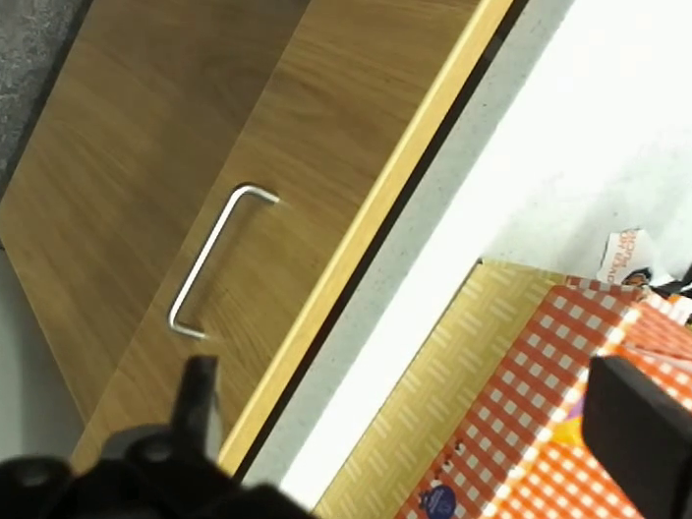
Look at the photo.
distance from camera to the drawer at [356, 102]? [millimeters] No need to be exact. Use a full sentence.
The z-distance from the camera to the drawer at [356, 102] is 433 millimeters.
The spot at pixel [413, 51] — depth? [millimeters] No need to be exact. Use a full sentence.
In this image, the depth of the spot at pixel [413, 51] is roughly 412 millimeters.
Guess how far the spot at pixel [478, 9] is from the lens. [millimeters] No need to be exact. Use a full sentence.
The photo places the spot at pixel [478, 9] at a depth of 388 millimeters.
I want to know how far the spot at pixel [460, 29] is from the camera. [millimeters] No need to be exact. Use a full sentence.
Looking through the camera, the spot at pixel [460, 29] is about 392 millimeters away.
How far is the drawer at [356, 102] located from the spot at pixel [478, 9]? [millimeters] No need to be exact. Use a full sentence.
The real-world distance between the drawer at [356, 102] and the spot at pixel [478, 9] is approximately 85 millimeters.
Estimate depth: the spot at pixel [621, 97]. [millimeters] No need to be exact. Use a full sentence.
The depth at the spot at pixel [621, 97] is 427 millimeters.
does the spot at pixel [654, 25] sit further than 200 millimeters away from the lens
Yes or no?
Yes.
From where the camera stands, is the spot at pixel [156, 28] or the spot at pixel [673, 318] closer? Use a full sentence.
Looking at the spot at pixel [156, 28] and the spot at pixel [673, 318], what sits nearer the lens is the spot at pixel [673, 318].
